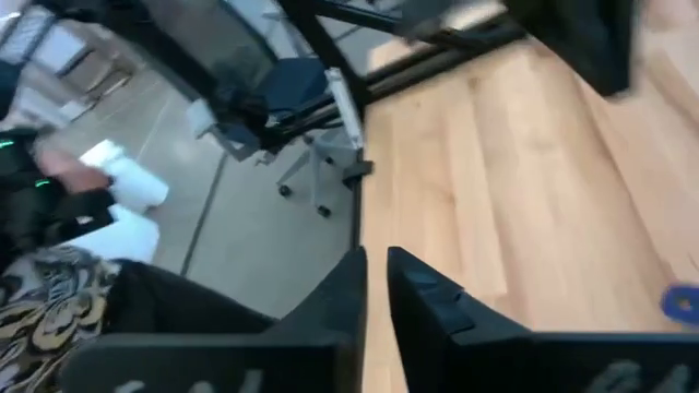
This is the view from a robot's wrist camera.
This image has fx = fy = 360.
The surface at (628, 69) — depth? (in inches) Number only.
7.1

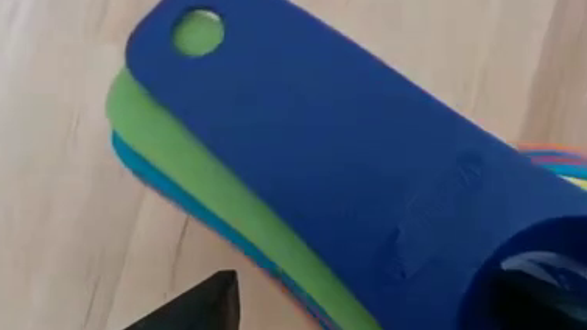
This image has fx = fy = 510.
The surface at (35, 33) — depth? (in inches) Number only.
6.0

